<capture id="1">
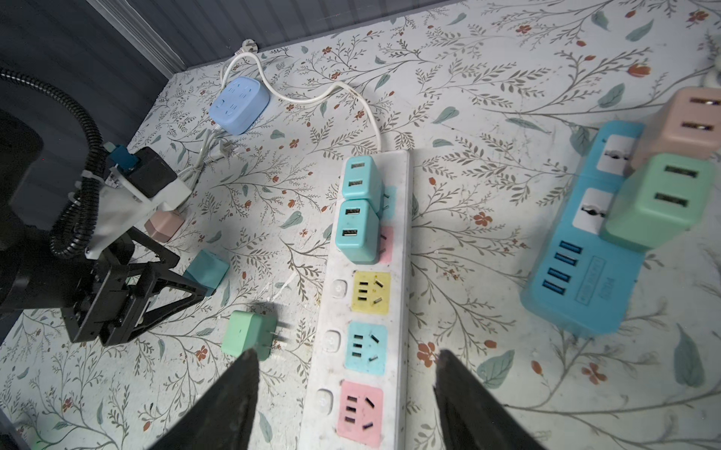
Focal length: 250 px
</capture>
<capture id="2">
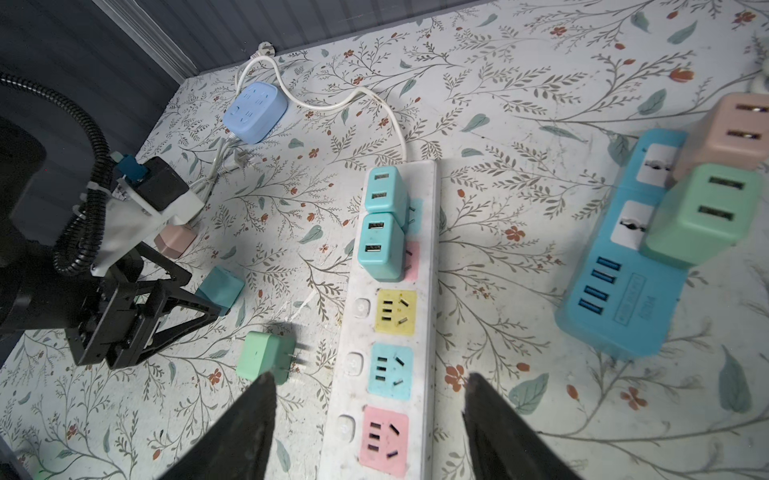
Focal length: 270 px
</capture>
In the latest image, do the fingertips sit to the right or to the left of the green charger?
Right
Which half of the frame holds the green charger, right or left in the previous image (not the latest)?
Left
